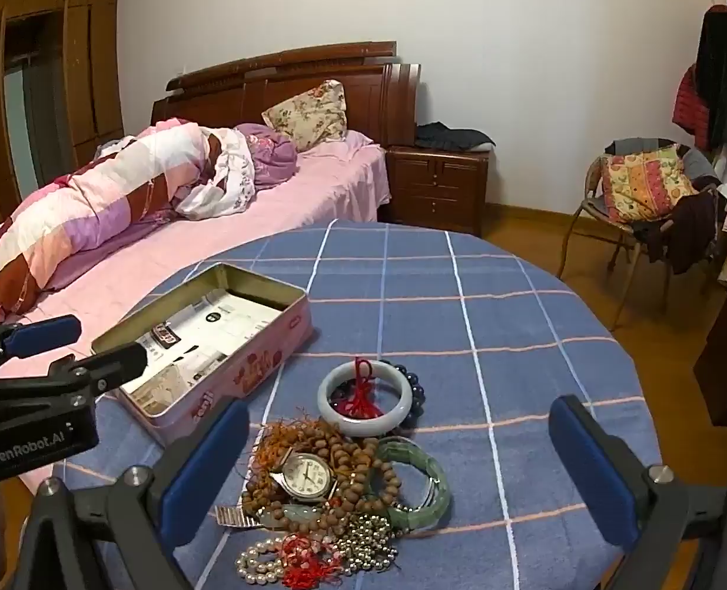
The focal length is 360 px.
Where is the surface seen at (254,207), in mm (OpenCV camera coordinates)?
(-370, -291, 1157)

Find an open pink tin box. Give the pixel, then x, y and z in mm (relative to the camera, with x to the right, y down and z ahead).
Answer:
[265, 359], at (-89, 58, 317)

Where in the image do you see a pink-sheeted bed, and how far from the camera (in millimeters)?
(301, 199), 1217 millimeters

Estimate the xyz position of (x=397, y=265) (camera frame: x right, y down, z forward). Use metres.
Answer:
(0.045, -0.039, 0.474)

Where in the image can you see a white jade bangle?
(365, 397)

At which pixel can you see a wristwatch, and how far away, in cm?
(306, 476), 21.7 cm

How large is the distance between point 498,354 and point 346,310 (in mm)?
173

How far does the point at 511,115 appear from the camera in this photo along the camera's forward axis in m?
1.81

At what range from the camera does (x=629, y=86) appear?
4.670 feet

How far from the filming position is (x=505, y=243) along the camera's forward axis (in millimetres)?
1840

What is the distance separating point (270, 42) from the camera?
6.317ft

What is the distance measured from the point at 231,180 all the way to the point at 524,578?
127.5 centimetres

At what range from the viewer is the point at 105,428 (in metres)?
0.25

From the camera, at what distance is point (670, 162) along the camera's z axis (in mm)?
1029

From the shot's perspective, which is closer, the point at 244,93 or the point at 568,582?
the point at 568,582

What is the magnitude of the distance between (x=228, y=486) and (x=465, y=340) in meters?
0.26

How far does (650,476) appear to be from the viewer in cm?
5.5

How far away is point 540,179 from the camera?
6.426ft

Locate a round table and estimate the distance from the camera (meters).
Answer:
[554, 305], 0.378 meters

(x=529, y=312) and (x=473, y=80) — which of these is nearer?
(x=529, y=312)

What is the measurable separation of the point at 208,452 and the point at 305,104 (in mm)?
2014

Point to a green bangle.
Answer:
(434, 475)

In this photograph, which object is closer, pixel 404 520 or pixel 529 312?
pixel 404 520
